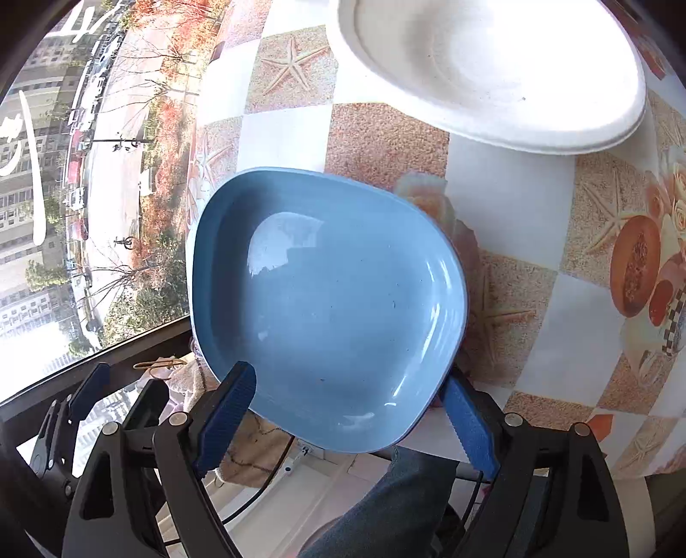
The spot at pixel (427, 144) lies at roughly 10 cm from the camera.
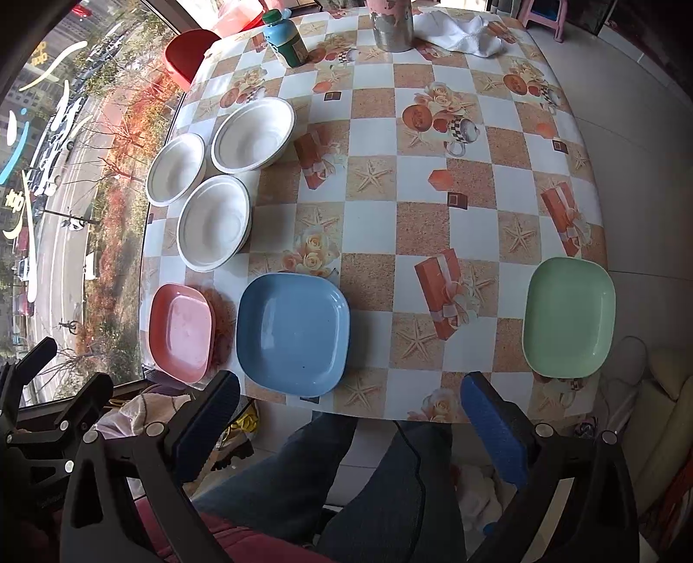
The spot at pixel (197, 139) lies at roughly 28 cm from the camera.
